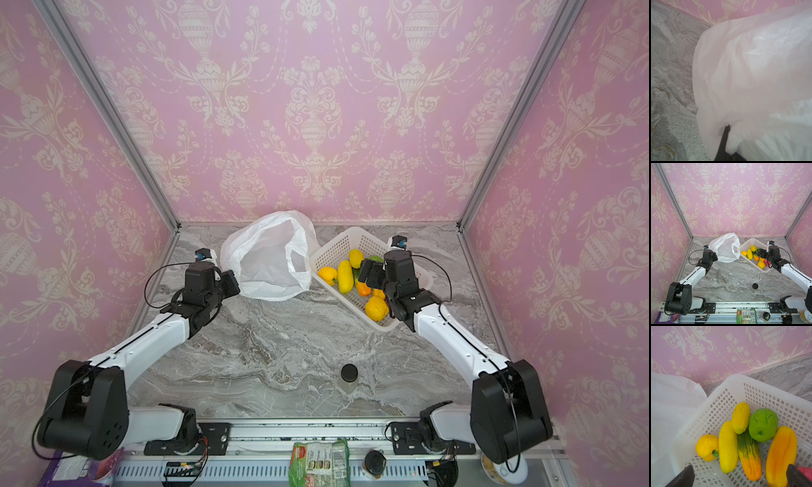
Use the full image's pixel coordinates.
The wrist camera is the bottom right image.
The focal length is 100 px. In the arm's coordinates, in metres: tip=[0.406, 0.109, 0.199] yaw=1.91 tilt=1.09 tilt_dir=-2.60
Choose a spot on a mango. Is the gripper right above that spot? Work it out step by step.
Mango: pixel (781, 457)
Where the gripper would land: (765, 478)
Error right in the image ≈ 0.044 m
Error up in the image ≈ 0.032 m
Image right, in the arm's axes = (cos(yaw), sin(yaw)) = (cos(1.91), sin(1.91)) = (-0.333, 0.943)
Image up, in the arm's axes = (-sin(yaw), cos(yaw)) = (-0.943, -0.333)
Move = error right × image right + error up × image up = 0.044 × (-0.333, 0.943) + 0.032 × (-0.943, -0.333) = (-0.045, 0.031) m
Goal = tip + move = (0.406, 0.109) + (-0.045, 0.031) = (0.361, 0.140) m
Distance to move = √((-0.045)² + 0.031²) = 0.055 m
Lined up (within 0.02 m)? 0.055 ≥ 0.02, so no
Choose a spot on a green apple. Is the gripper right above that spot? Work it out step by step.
Green apple: pixel (763, 424)
Where the gripper would land: (765, 478)
Error right in the image ≈ 0.022 m
Error up in the image ≈ 0.089 m
Image right, in the arm's axes = (cos(yaw), sin(yaw)) = (cos(1.91), sin(1.91)) = (-0.333, 0.943)
Image up, in the arm's axes = (-sin(yaw), cos(yaw)) = (-0.943, -0.333)
Move = error right × image right + error up × image up = 0.022 × (-0.333, 0.943) + 0.089 × (-0.943, -0.333) = (-0.091, -0.009) m
Goal = tip + move = (0.406, 0.109) + (-0.091, -0.009) = (0.315, 0.100) m
Distance to move = √((-0.091)² + (-0.009)²) = 0.091 m
Lined up (within 0.02 m)? 0.091 ≥ 0.02, so no
